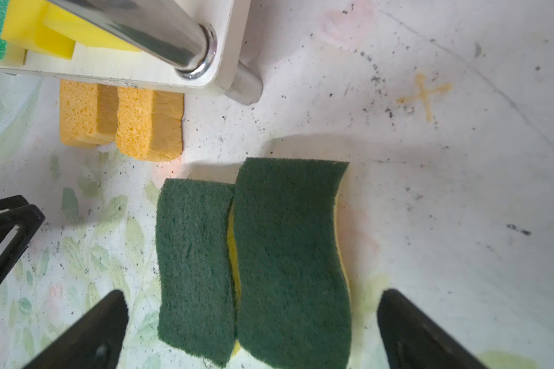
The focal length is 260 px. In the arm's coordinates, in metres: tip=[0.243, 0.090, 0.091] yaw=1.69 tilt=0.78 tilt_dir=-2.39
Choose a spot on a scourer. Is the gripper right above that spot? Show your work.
Scourer: pixel (199, 310)
Going straight down, the gripper lands at: (303, 266)
Gap right in the picture ≈ -0.075 m
Gap up in the picture ≈ -0.036 m
Picture right, in the arm's axes = (cos(yaw), sin(yaw)) = (cos(1.69), sin(1.69)) = (-0.119, 0.993)
Picture up, in the arm's axes = (-sin(yaw), cos(yaw)) = (-0.993, -0.119)
Move = gap right × picture right + gap up × picture up = -0.075 × (-0.119, 0.993) + (-0.036) × (-0.993, -0.119) = (0.045, -0.070) m
New position = tip + move = (0.243, 0.090) + (0.045, -0.070) = (0.288, 0.020) m
Distance to move = √(0.045² + (-0.070)²) = 0.083 m
Lined up (within 0.02 m)? 0.083 ≥ 0.02, so no
